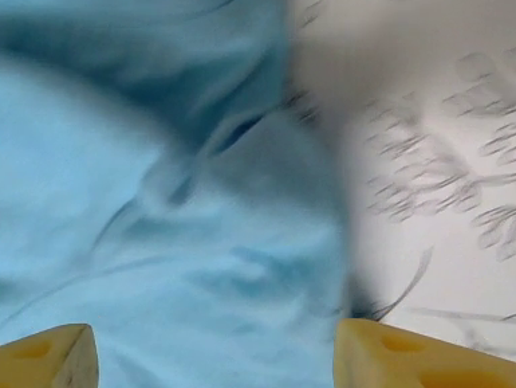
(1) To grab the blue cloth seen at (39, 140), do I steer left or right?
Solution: left
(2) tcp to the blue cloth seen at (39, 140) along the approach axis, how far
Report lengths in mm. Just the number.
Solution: 70
